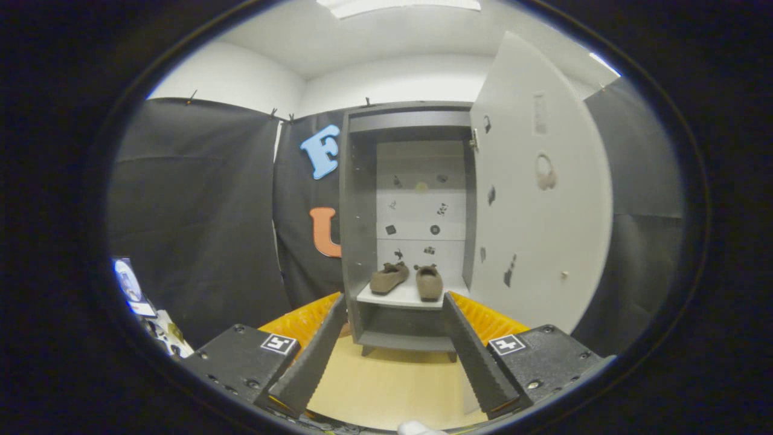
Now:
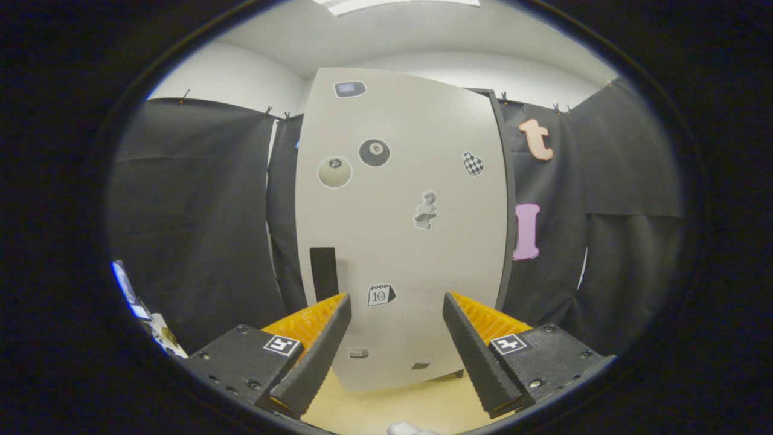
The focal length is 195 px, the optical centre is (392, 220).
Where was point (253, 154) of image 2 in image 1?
[260, 155]
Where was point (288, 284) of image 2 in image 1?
[293, 278]
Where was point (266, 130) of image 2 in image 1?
[271, 131]
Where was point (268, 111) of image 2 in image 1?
[273, 113]
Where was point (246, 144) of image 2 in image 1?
[253, 146]
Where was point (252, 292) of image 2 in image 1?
[258, 284]
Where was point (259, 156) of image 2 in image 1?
[266, 156]
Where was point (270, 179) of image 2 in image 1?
[277, 179]
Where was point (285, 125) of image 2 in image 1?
[290, 126]
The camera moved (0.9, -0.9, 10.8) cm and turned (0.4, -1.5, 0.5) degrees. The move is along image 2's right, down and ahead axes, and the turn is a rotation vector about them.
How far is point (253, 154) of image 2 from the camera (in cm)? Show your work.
Same point in image 1: (260, 155)
Lens distortion: too large to triangulate
Estimated depth ≈ 83.8 cm
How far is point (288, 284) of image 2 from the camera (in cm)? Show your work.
Same point in image 1: (293, 278)
Lens distortion: too large to triangulate
Estimated depth ≈ 92.1 cm
